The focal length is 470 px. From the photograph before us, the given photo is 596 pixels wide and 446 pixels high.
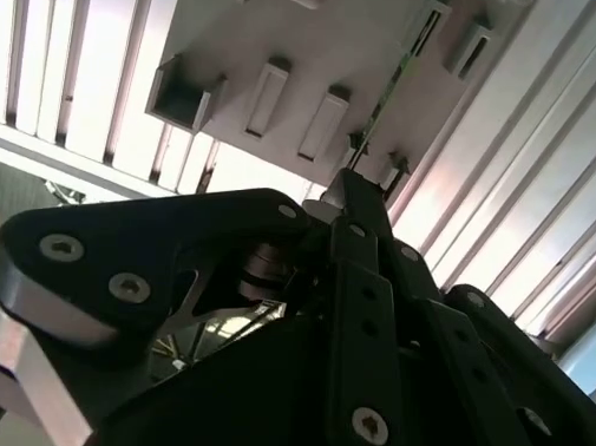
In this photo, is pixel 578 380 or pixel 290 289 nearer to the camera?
pixel 290 289

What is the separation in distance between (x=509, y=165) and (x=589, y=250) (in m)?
0.12

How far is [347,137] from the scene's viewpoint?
35.5cm

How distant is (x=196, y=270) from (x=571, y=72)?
33.2 cm

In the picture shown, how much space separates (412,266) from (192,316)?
0.06m

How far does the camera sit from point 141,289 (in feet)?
0.26

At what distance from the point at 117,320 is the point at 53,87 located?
35.8 centimetres

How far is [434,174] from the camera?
37.4cm

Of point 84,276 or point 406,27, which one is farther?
point 406,27

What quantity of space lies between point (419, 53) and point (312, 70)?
7.7cm

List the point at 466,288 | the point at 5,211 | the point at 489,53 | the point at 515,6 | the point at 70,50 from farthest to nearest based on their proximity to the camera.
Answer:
1. the point at 5,211
2. the point at 70,50
3. the point at 489,53
4. the point at 515,6
5. the point at 466,288

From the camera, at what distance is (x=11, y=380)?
0.278 feet

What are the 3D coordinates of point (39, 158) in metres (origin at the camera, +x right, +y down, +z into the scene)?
(-0.217, -0.054, 0.404)

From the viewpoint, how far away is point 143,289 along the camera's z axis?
0.256 ft

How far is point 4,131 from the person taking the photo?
390 millimetres

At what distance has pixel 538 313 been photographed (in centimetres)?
43.9

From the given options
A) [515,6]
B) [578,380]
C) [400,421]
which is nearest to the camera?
[400,421]

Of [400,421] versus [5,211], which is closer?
[400,421]

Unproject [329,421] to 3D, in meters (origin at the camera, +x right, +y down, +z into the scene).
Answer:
(0.004, 0.027, 0.064)

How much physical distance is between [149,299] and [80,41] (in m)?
0.34

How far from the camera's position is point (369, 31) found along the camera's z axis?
31.6cm

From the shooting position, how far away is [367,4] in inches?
12.12

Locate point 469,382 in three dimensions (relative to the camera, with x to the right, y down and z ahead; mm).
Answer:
(31, 29, 81)
